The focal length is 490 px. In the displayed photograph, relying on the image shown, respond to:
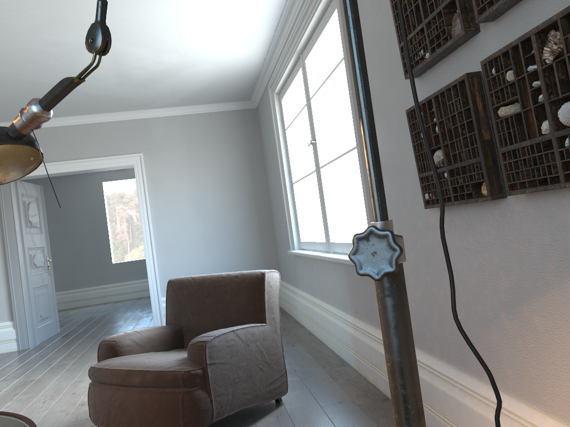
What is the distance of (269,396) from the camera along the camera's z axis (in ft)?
9.00

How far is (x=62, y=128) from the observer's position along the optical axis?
6135 millimetres

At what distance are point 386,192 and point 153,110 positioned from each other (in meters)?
4.49

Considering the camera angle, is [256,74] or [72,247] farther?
[72,247]

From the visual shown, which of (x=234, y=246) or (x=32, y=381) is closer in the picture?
(x=32, y=381)

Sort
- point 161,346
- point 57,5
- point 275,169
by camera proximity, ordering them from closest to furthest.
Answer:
point 161,346 → point 57,5 → point 275,169

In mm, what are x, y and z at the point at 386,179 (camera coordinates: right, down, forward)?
(517, -159, 2525)

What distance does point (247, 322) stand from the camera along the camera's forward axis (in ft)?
9.38

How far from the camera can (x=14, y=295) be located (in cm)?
591

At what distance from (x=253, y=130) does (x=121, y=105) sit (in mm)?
1682

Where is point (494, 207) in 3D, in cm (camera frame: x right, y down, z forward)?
(70, -1, 164)

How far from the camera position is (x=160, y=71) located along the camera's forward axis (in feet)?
16.2

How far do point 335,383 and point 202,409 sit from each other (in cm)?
112

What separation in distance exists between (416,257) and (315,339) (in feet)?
7.58

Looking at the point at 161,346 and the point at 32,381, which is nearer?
the point at 161,346

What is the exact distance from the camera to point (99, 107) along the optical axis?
5.86 m

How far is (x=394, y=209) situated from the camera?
8.08 ft

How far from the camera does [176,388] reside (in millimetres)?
2299

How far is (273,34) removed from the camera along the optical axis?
14.4 ft

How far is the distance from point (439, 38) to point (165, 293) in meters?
5.20

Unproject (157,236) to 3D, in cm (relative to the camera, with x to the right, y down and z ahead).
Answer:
(-162, 33, 626)

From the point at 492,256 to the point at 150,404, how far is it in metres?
1.65

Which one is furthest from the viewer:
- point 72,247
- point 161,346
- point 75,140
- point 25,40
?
point 72,247
